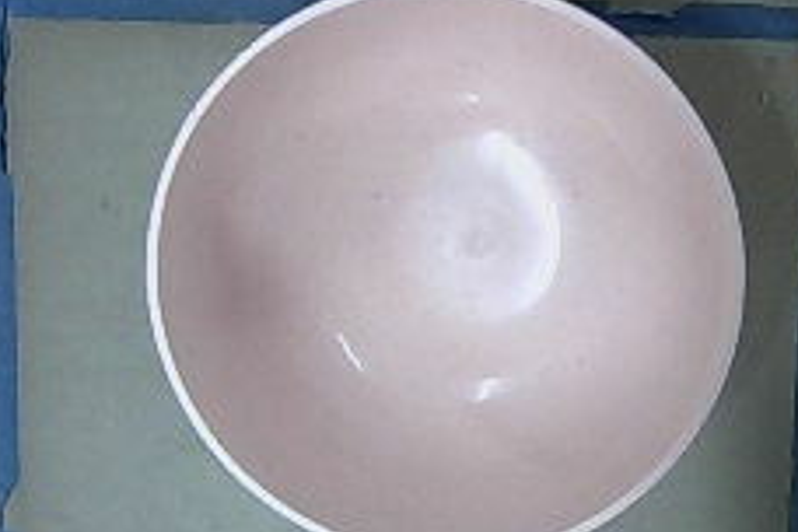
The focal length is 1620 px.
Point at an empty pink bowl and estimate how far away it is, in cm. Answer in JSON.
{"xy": [446, 274], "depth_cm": 46.8}
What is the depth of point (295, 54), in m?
0.413
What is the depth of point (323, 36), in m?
0.412
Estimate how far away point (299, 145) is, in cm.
44.8
